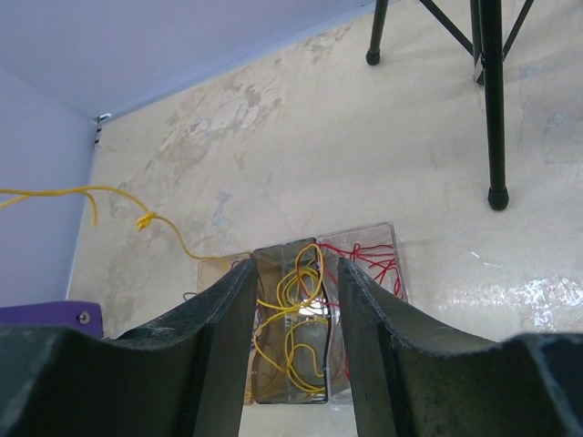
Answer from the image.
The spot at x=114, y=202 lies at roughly 27 inches from the camera.
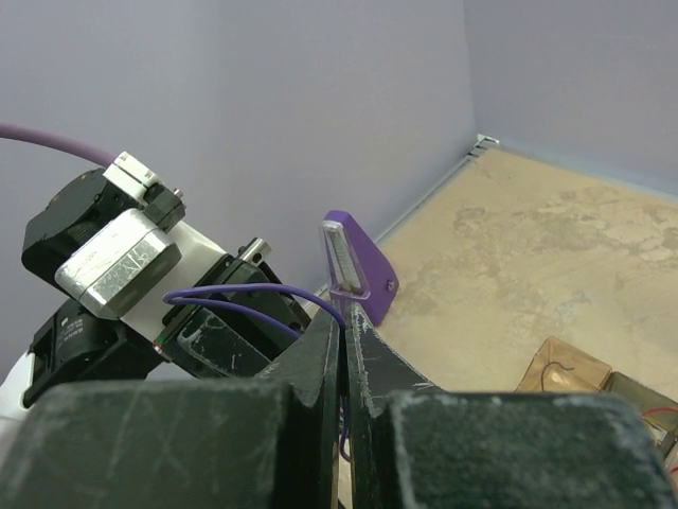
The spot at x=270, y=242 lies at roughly 29 inches from the camera.
